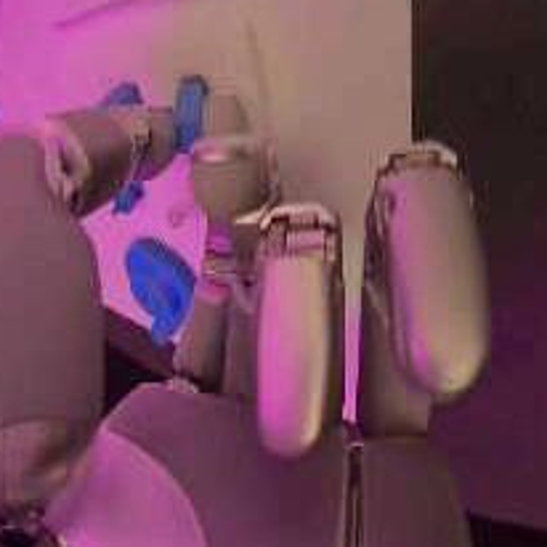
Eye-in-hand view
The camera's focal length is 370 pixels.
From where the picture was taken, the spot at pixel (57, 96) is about 16 centimetres away.
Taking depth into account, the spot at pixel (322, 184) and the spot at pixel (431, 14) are 6 centimetres apart.
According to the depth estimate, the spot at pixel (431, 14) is 9 centimetres from the camera.
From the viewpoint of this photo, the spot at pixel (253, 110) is 12 centimetres away.
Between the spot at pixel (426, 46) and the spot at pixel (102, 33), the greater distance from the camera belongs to the spot at pixel (102, 33).
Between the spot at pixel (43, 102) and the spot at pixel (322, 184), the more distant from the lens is the spot at pixel (43, 102).
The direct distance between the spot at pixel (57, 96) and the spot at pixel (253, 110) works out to 12 centimetres.
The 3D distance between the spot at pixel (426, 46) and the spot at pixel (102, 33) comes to 13 centimetres.
